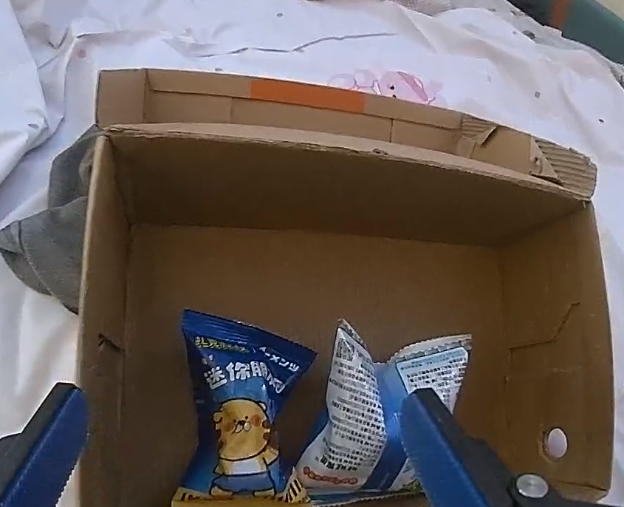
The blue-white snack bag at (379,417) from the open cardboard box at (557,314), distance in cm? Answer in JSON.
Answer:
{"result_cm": 14.7}
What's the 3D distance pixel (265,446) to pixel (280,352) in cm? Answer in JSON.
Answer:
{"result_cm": 5.4}
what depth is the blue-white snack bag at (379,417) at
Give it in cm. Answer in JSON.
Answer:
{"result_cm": 22.3}
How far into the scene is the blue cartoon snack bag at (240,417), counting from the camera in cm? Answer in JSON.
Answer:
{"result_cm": 21.6}
